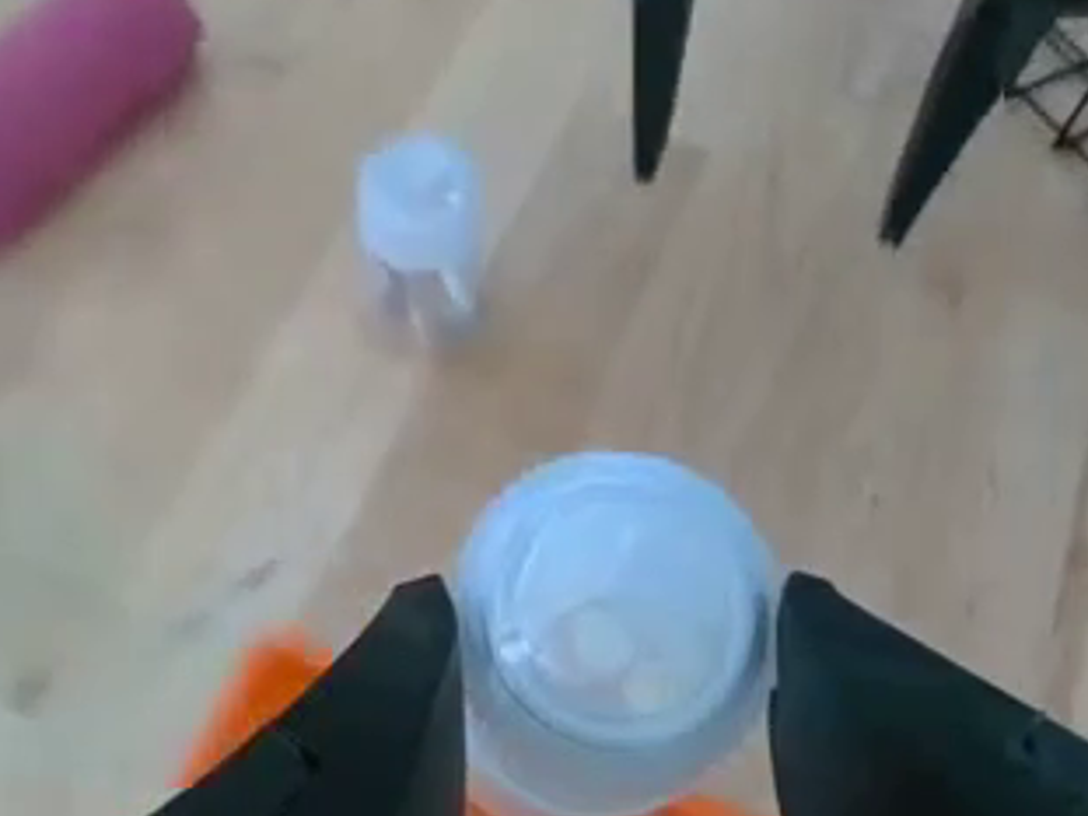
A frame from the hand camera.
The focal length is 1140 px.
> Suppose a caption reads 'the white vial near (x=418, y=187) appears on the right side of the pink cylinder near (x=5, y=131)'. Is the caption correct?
yes
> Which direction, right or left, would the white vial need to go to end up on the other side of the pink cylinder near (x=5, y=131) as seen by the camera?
left
